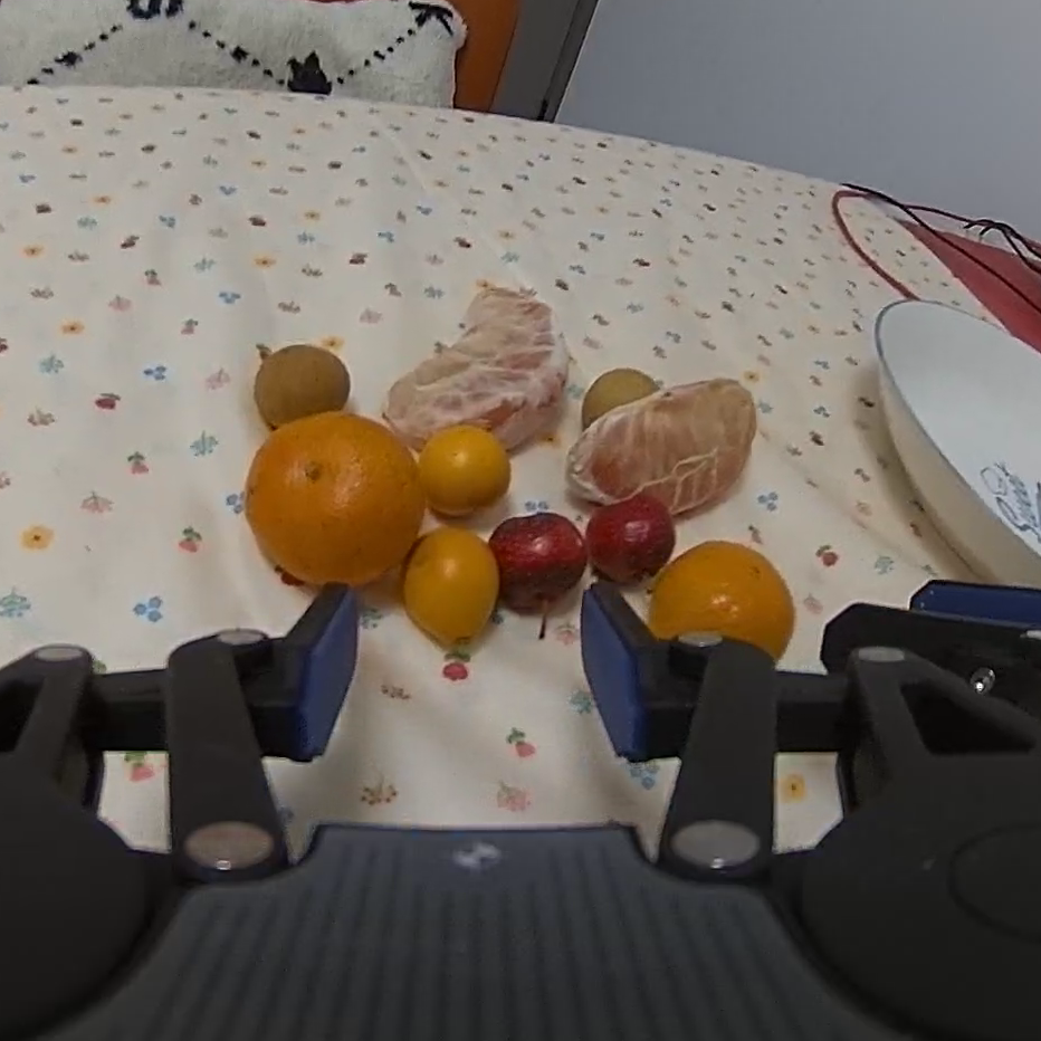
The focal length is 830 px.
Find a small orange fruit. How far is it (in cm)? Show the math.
Pixel: (461, 462)
Opposite edges: (451, 427), (477, 510)
Apparent span = sqrt((477 - 451)^2 + (510 - 427)^2) = 87 px
Actual span ≈ 2.4 cm
Depth = focal length * actual span / apparent span = 830 * 2.4 / 87 = 22.9 cm
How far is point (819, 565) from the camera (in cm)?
25.5
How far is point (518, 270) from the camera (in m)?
0.35
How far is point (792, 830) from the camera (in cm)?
17.4
